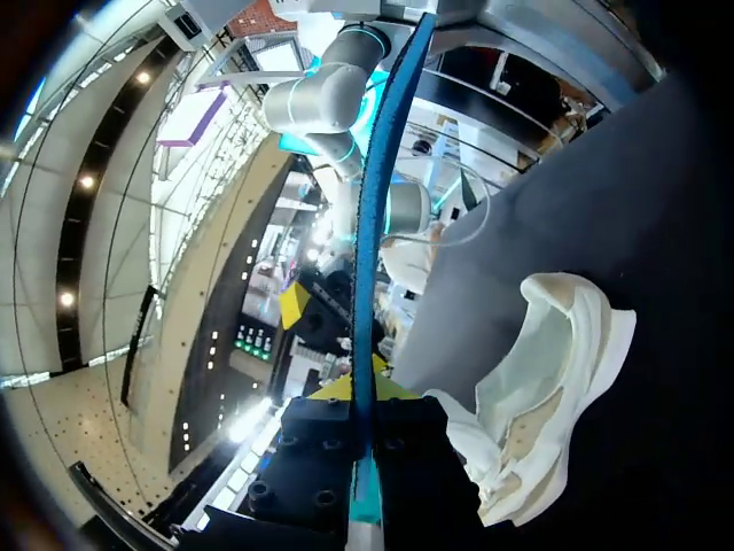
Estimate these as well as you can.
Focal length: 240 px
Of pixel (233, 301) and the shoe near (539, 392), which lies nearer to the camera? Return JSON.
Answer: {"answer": "shoe near (539, 392)"}
